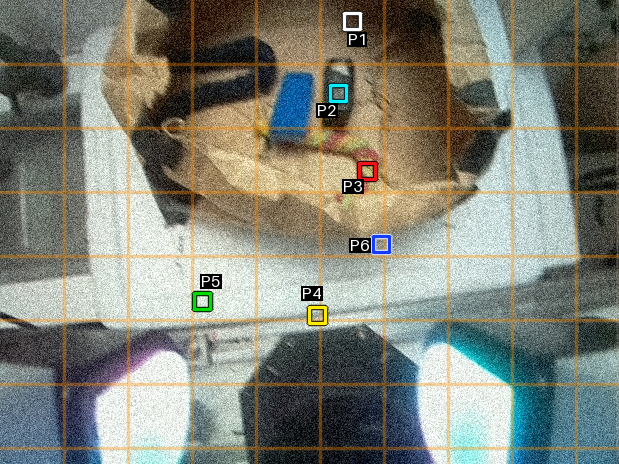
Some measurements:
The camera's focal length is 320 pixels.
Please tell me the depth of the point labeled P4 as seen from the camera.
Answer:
280 millimetres
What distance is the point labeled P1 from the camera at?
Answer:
281 millimetres
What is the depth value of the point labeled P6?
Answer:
280 millimetres
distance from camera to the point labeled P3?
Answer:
270 millimetres
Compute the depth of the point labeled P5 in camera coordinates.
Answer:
279 millimetres
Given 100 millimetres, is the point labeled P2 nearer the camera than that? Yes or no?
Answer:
No
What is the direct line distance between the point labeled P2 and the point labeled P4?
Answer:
186 millimetres
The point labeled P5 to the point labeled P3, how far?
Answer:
181 millimetres
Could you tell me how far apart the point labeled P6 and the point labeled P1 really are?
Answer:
204 millimetres
